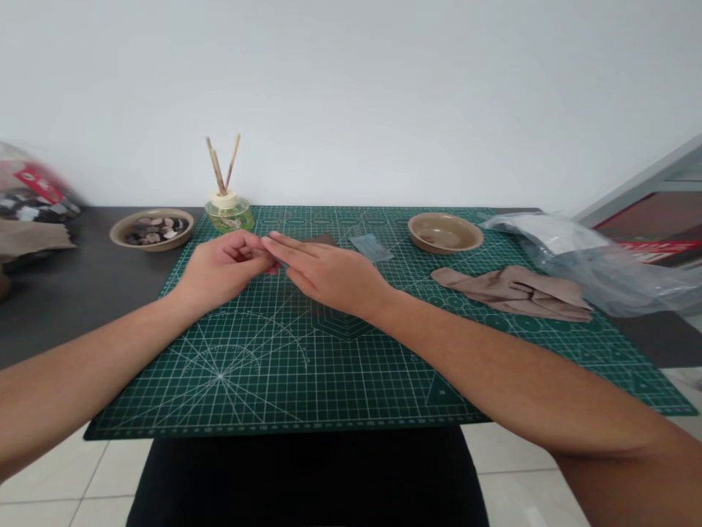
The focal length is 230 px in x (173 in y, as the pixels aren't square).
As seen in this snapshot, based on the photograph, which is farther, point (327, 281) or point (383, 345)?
point (383, 345)

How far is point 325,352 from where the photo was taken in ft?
0.846

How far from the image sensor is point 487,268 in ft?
1.289

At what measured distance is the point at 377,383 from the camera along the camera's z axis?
0.245 metres

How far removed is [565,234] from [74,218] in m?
0.830

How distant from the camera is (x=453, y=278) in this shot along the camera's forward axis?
0.360 meters

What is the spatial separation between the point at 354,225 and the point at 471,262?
210 millimetres

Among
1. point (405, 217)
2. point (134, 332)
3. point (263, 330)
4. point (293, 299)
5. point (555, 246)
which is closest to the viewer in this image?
point (134, 332)

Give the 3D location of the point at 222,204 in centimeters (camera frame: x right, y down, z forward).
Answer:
(-20.0, -12.3, 32.9)

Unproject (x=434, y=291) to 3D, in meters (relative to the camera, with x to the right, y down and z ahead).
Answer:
(0.115, 0.053, 0.346)

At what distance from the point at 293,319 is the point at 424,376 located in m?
0.167

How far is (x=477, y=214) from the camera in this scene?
50.6 centimetres

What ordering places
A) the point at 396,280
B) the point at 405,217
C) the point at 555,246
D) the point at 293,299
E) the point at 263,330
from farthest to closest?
the point at 405,217, the point at 555,246, the point at 396,280, the point at 293,299, the point at 263,330

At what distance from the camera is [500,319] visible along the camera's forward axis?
0.326m

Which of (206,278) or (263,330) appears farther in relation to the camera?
(263,330)

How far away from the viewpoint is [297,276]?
0.226 m

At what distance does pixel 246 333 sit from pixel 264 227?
0.799 feet

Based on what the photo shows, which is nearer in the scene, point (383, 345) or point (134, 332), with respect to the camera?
point (134, 332)

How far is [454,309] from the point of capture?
1.074 feet

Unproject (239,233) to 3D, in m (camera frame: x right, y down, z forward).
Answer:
(-0.123, -0.044, 0.236)

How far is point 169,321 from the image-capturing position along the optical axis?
19.9 cm

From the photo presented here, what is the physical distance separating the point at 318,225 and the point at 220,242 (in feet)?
0.719

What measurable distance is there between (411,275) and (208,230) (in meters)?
0.362
